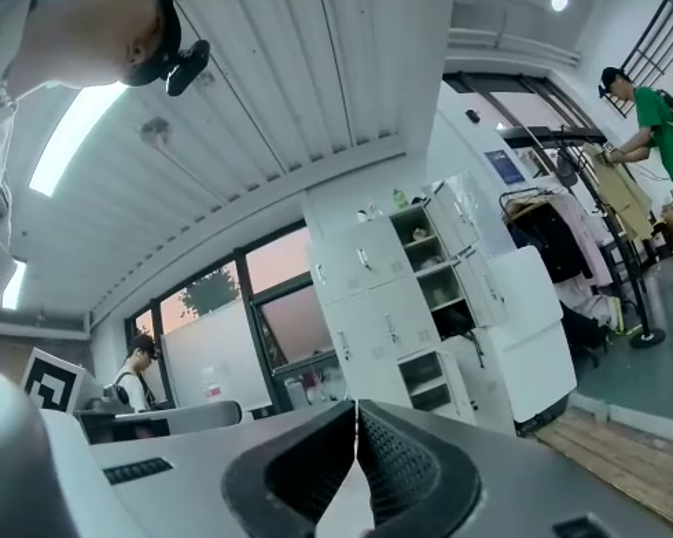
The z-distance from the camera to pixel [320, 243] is 1.41 m.
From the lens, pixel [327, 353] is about 1.90 m away.
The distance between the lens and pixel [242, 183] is 2.01 m.
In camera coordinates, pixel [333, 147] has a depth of 2.01 m.
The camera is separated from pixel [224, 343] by 2.15 m.
